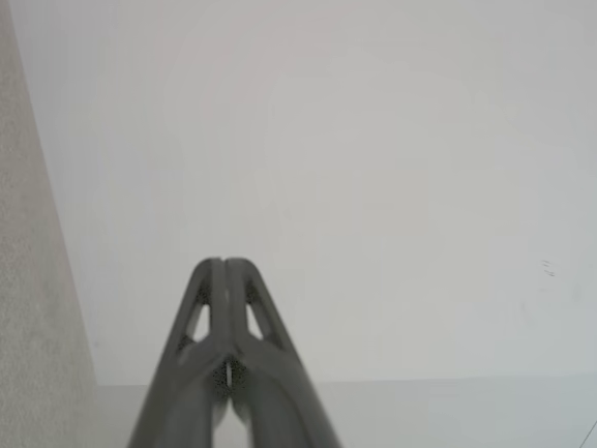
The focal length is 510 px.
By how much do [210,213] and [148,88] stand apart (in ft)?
0.596

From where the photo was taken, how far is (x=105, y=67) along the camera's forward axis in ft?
1.753

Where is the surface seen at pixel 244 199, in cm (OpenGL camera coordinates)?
(-6.9, 3.2, -64.5)

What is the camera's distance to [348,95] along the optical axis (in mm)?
575

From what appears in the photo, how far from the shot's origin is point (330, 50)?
54.6cm

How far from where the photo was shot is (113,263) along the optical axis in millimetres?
695

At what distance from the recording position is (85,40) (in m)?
0.514

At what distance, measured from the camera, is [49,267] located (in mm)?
385

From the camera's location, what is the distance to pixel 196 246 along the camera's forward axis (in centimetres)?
68.4

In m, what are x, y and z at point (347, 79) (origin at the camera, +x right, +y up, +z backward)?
(0.052, 0.159, -0.565)

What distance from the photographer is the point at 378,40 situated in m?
0.545

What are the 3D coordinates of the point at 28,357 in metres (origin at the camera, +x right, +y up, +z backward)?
(-0.187, -0.094, -0.338)

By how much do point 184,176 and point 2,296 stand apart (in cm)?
34.2

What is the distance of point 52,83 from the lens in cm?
53.6
